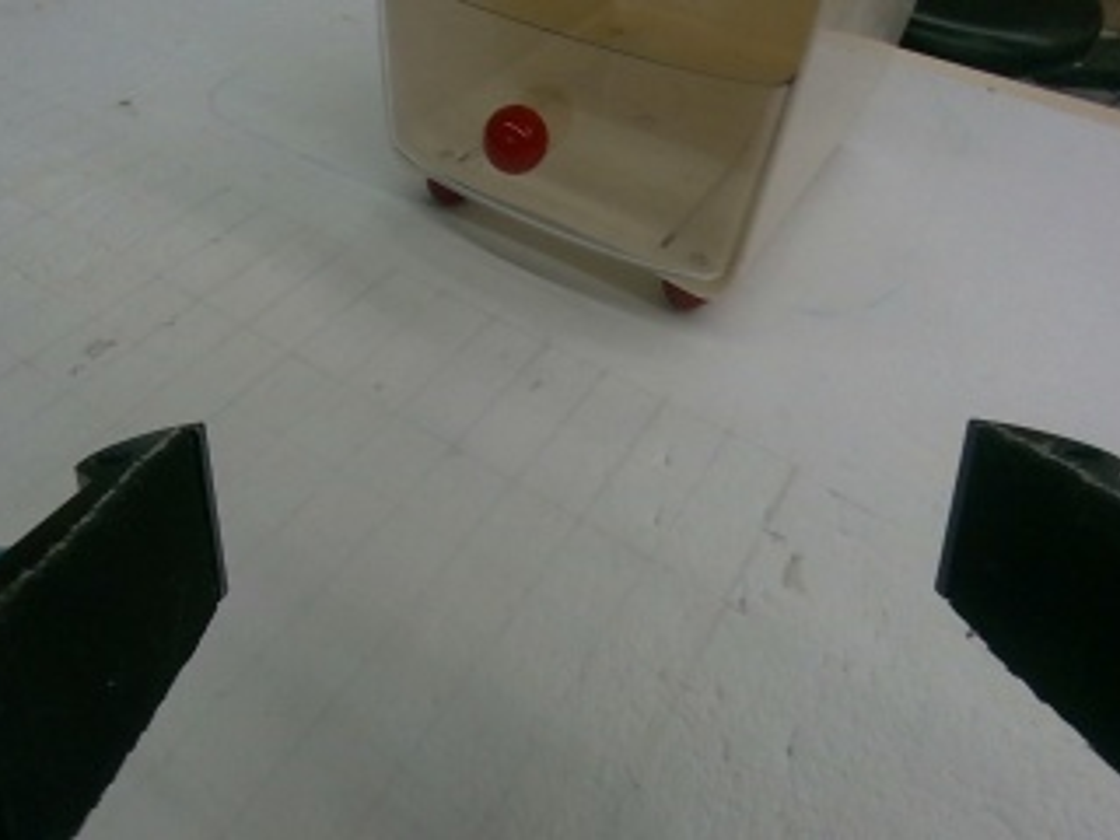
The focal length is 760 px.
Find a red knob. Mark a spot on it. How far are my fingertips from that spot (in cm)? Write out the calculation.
Where the fingertips would meet: at (556, 463), depth ≈ 11.2 cm
Red knob: at (516, 145), depth ≈ 19.6 cm
Forward = object depth − fingertip depth = 19.6 − 11.2 = 8.4 cm
Right of the fingertips ≈ -0.4 cm
Down from the fingertips ≈ -7.7 cm
Total distance = √(forward² + right² + down²) = √(8.4² + (-0.4)² + (-7.7)²) = 11.4 cm
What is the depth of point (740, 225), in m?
0.200
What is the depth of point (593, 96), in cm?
19.4
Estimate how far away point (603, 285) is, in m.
0.246
